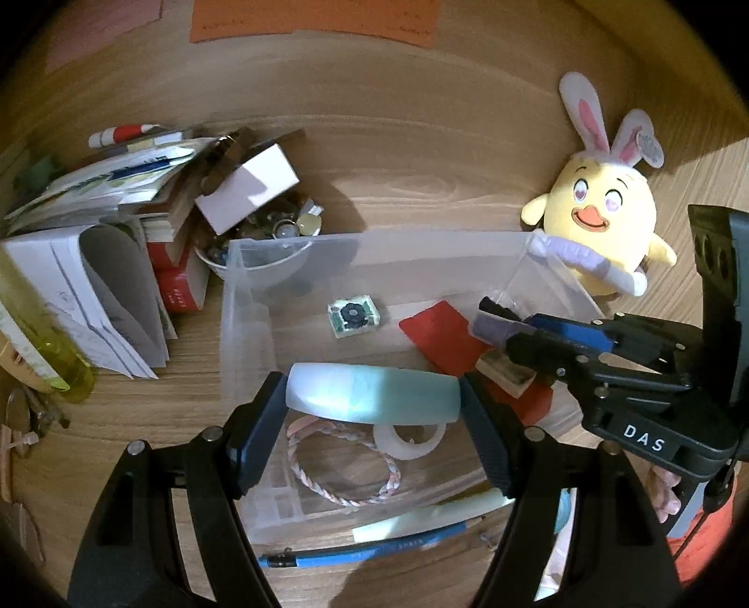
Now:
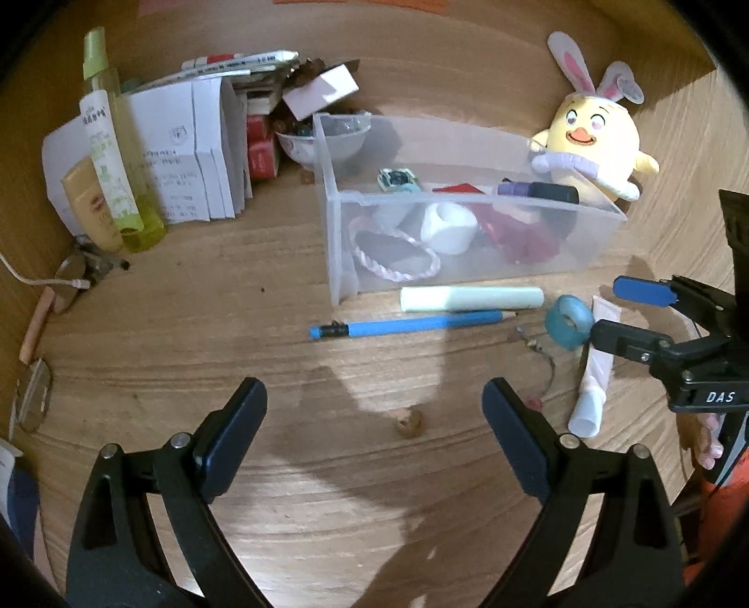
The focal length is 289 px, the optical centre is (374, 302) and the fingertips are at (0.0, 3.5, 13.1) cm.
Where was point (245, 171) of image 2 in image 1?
[161, 311]
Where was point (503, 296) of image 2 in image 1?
[469, 508]
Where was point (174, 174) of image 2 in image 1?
[81, 331]
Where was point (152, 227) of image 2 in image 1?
[80, 374]
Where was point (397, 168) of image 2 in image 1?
[354, 295]
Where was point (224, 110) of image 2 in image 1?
[100, 272]
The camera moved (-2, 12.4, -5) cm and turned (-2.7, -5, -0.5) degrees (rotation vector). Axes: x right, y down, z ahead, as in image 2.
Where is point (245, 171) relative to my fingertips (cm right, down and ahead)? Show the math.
In image 1: (161, 311)
Lens distortion: too large to triangulate
Estimated depth ~ 23.8 cm
Right of the camera ~ -12.4 cm
Down from the camera ~ -12.6 cm
From the fingertips = (right, down, depth) - fingertips = (-12.4, -12.6, 23.8) - (0.0, 3.5, 13.1) = (-12.4, -16.1, 10.7) cm
Between the fingers? no
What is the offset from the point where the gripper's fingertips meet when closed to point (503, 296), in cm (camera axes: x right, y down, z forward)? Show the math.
In image 1: (469, 508)
Lens distortion: too large to triangulate
Estimated depth ~ 18.4 cm
Right of the camera ~ 8.9 cm
Down from the camera ~ -0.4 cm
From the fingertips = (right, down, depth) - fingertips = (8.9, -0.4, 18.4) - (0.0, 3.5, 13.1) = (8.9, -3.9, 5.3) cm
Between the fingers? no
